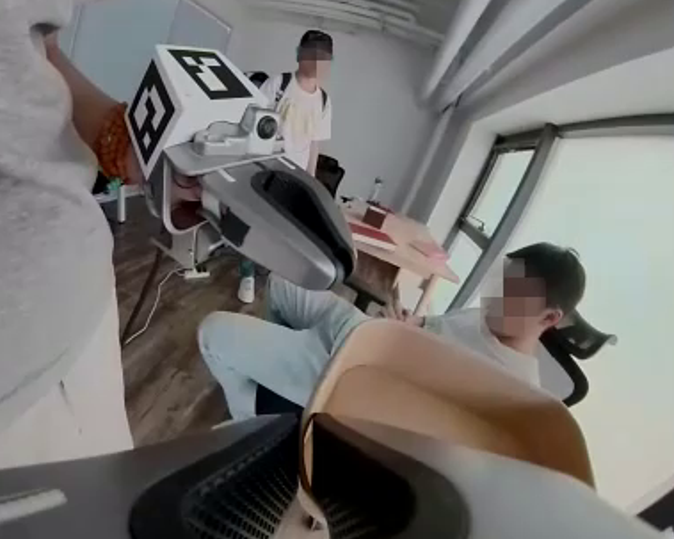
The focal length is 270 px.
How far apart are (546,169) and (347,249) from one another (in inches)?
72.46

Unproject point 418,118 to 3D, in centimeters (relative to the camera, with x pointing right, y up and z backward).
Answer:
(103.2, 185.8, -307.2)

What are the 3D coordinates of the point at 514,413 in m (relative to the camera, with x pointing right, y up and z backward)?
(0.119, -0.092, -0.149)

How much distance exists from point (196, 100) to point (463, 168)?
2.720 meters

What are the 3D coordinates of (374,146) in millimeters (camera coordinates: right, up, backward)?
(488, 1545, -3260)

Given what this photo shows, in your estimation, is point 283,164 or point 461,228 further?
point 461,228

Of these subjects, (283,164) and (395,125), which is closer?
(283,164)

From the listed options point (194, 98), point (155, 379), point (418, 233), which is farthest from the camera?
point (418, 233)

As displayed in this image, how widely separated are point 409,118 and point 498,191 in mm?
1699

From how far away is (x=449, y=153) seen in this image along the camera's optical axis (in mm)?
2759

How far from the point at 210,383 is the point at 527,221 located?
2003 mm

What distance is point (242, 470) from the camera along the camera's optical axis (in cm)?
6.4

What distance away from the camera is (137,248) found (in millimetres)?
1748

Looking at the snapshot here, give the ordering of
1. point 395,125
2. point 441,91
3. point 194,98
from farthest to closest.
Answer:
point 395,125, point 441,91, point 194,98

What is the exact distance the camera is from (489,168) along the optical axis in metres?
2.257

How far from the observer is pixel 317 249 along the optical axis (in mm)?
158

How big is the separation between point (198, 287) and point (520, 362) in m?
1.787

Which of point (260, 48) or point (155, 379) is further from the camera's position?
point (260, 48)

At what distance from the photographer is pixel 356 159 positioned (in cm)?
333.8

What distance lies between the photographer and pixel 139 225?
2007 mm

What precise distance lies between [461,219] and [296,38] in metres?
2.902

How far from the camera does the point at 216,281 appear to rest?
180.6cm

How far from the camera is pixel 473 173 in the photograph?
7.841 feet
